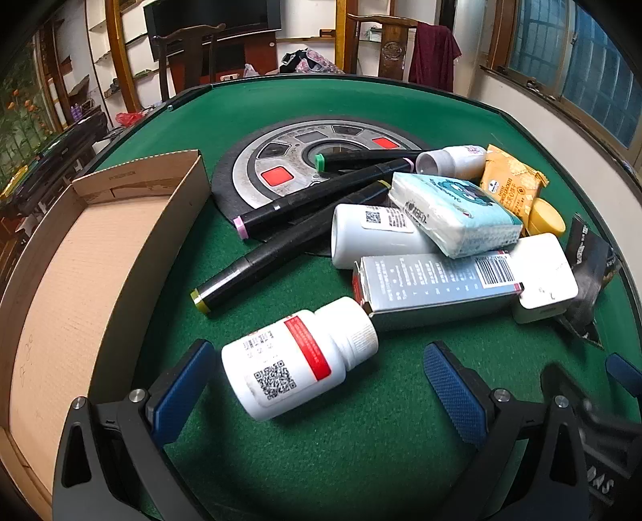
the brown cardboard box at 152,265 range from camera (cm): 12
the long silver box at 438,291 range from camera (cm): 10
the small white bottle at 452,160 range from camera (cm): 16
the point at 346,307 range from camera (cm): 10
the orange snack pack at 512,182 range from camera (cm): 14
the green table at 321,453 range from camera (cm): 8
